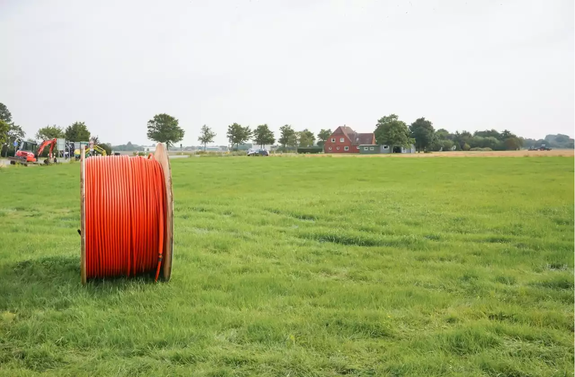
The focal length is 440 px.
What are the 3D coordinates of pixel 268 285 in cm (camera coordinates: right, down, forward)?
(-24, 124, 564)

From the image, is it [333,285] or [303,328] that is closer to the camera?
[303,328]

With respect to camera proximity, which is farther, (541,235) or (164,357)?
(541,235)

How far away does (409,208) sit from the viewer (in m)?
11.9

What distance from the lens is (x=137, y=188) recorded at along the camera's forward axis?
5.71 metres

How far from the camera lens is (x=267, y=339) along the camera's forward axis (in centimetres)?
414

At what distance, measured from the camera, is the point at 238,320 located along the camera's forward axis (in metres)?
4.50

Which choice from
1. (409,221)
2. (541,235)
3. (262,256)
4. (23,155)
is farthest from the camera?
(23,155)

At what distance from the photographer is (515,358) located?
3.79 meters

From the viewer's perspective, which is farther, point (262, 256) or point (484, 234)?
point (484, 234)

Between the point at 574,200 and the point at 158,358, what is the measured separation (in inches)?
537

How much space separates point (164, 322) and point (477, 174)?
75.1 feet

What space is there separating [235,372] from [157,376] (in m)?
0.63

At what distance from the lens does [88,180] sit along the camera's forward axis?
5590 mm

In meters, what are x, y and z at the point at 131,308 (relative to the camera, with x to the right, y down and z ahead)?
(-1.72, 1.33, 4.84)

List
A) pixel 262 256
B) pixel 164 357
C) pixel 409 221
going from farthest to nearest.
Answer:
pixel 409 221 → pixel 262 256 → pixel 164 357

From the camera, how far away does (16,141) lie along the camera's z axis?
1545 inches

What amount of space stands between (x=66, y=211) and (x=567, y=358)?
1195 cm

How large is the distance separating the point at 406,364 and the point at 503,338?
1163 mm

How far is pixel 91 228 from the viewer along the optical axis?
5.41 meters

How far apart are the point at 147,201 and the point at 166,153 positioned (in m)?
0.70

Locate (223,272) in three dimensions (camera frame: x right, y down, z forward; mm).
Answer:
(-911, 1196, 6227)

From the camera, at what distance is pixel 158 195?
5777mm
